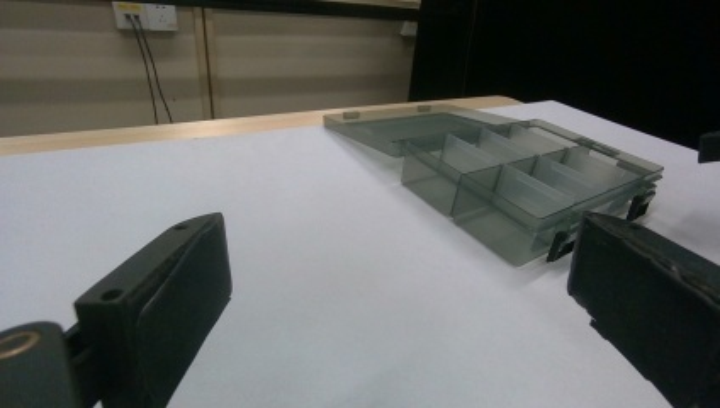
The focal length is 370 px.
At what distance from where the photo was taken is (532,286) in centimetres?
23.4

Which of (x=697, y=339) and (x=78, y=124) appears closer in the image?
(x=697, y=339)

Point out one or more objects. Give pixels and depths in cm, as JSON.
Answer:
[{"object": "box", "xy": [518, 182], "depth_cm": 28.0}]

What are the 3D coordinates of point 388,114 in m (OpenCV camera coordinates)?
(0.034, -0.110, 0.451)

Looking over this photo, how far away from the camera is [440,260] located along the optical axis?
24.5 centimetres

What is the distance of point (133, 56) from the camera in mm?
1197

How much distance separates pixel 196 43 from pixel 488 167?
4.318ft

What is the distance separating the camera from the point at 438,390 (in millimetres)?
167

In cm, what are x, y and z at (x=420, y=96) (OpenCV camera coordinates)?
(25.0, -45.2, 153.8)

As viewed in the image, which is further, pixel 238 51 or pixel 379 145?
pixel 238 51

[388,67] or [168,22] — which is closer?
[168,22]

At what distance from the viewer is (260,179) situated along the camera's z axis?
0.306 metres

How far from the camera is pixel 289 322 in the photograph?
189 mm

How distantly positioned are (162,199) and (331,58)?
1.492m

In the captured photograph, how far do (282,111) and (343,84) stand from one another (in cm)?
31.9

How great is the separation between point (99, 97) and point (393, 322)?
1.397 m

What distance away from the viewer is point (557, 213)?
9.05 inches

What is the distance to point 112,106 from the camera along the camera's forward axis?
1.235 metres
